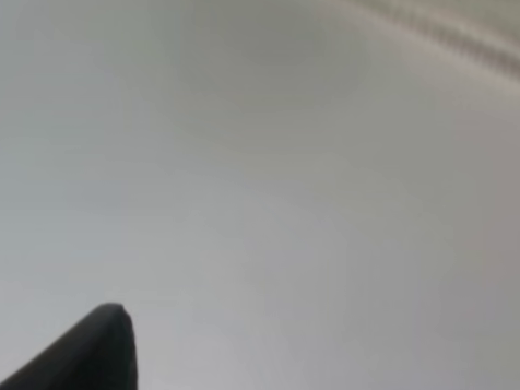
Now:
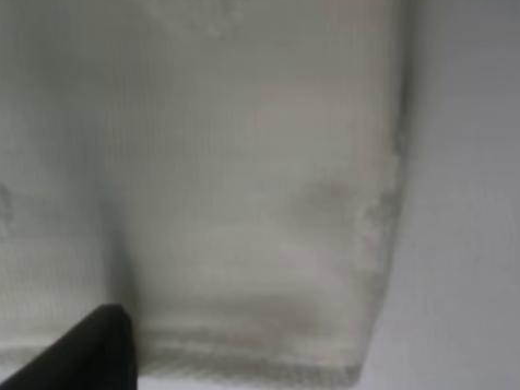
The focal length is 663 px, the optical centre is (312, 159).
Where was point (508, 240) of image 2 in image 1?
out of view
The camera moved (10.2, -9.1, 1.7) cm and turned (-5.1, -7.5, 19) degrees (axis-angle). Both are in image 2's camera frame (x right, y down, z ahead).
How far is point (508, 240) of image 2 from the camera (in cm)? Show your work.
In image 1: out of view, so can't triangulate
Depth ≈ 13.5 cm
